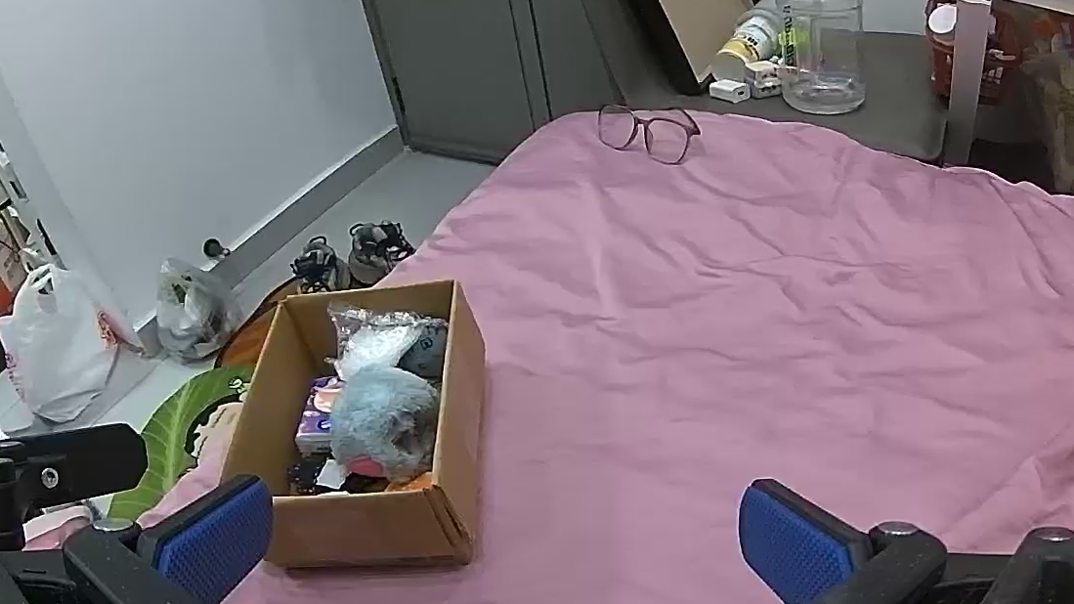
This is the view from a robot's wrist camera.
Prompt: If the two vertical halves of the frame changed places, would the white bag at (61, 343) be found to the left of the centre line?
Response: no

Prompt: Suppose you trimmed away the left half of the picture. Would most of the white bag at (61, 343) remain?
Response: no

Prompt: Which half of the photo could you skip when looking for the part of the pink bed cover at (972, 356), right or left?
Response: left

